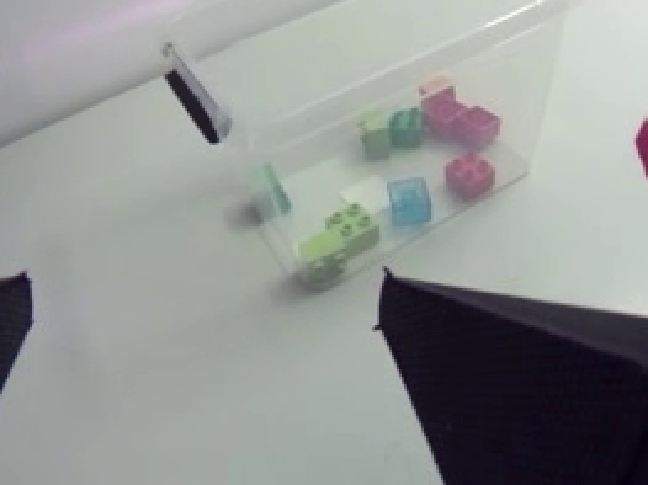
If I'm looking through this camera, how far away is the point at column 631, row 171? Tell me briefly. -> 45.4cm or so.
In this image, is the point at column 392, row 372 over 50cm away from the camera? -> Nope.
Depth check: is the point at column 429, row 195 in front of the point at column 225, row 454 from the camera's point of view? -> Nope.
what is distance between the point at column 575, row 299 and the point at column 429, row 195
Tell me briefly. -> About 13.7cm, straight-line.
